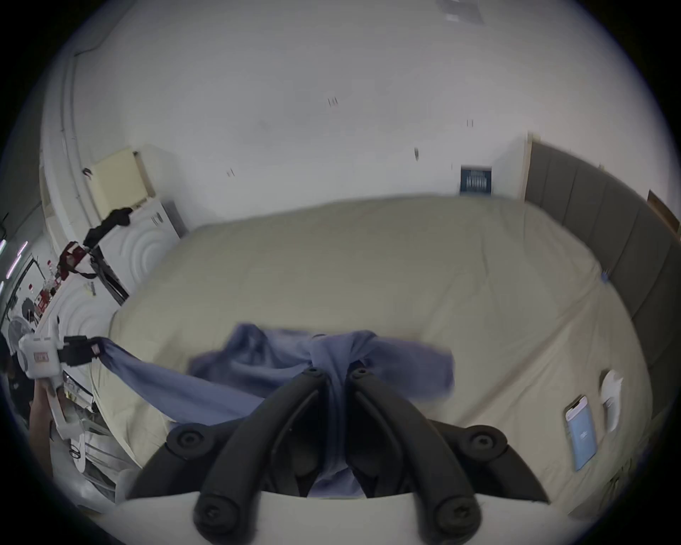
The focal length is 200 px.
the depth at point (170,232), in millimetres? 1045 millimetres
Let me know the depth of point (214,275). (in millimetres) 612 millimetres
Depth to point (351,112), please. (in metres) 0.688 metres
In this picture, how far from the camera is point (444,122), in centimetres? 64.5 centimetres
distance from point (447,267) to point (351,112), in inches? 29.4 inches
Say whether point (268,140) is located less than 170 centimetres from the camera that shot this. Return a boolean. true
